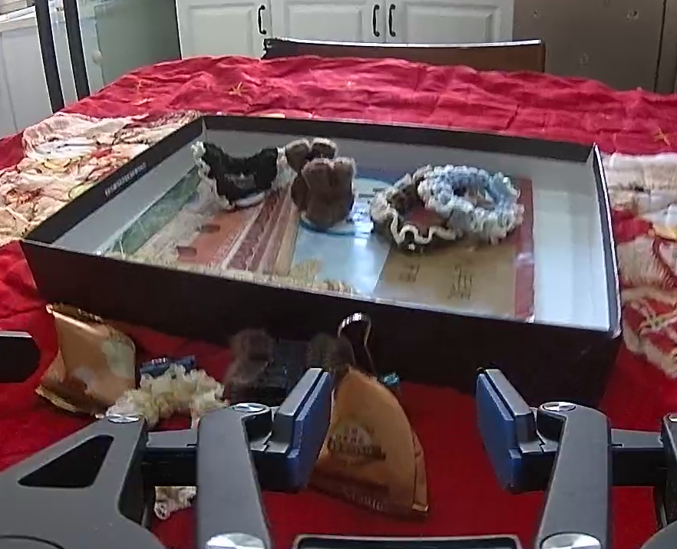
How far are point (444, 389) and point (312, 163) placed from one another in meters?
0.165

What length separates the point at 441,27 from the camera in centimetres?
173.3

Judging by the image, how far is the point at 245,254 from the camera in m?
0.338

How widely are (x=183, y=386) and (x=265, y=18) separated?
2.000 meters

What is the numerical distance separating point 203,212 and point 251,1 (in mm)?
1843

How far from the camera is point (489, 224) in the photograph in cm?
31.8

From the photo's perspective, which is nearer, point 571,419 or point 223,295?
point 571,419

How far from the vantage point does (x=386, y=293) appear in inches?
11.67

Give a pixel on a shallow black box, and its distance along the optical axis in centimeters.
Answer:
(307, 307), 24.0 centimeters

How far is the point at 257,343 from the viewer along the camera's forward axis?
0.786ft

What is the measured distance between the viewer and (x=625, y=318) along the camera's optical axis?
0.268 metres

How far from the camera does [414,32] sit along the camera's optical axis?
5.839 feet

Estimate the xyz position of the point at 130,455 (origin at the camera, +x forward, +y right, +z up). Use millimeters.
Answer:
(78, -31, -27)

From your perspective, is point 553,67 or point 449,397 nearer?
point 449,397

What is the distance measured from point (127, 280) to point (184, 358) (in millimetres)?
52

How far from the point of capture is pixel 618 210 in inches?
14.31

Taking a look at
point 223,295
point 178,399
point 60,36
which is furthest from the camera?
point 60,36

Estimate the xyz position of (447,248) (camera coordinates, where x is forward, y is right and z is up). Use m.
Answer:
(0.325, 0.063, 0.015)
